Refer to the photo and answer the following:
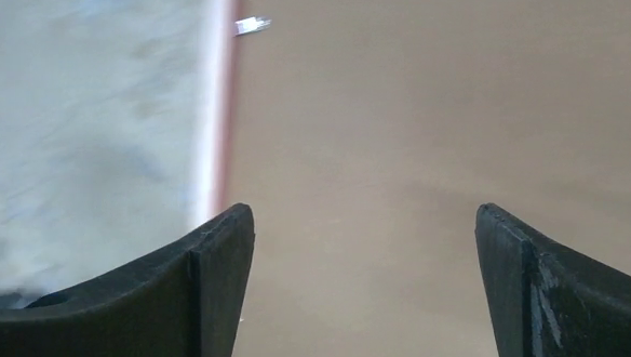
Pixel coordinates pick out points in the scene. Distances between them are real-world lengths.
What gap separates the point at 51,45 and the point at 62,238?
0.133 metres

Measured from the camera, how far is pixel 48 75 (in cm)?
34.2

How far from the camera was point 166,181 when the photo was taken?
317 millimetres

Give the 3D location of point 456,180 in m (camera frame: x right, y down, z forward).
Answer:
(0.079, 0.001, 0.254)

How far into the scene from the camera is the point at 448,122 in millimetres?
253

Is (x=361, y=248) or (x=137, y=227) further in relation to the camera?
(x=137, y=227)

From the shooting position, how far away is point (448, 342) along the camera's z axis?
0.262 m

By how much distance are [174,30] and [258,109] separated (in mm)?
77

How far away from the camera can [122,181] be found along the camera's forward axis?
0.328 metres

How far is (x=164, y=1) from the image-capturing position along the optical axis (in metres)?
0.306

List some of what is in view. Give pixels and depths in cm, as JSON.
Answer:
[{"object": "board", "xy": [509, 61], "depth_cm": 23.9}]

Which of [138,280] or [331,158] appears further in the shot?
[331,158]

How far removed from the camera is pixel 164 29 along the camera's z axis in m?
0.308

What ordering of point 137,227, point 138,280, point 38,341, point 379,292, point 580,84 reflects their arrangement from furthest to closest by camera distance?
point 137,227
point 379,292
point 580,84
point 138,280
point 38,341

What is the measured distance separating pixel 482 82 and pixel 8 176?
334 mm

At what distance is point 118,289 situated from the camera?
86mm

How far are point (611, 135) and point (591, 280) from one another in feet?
0.600

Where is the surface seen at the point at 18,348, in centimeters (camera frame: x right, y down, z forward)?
(-3.2, 1.8, 5.5)
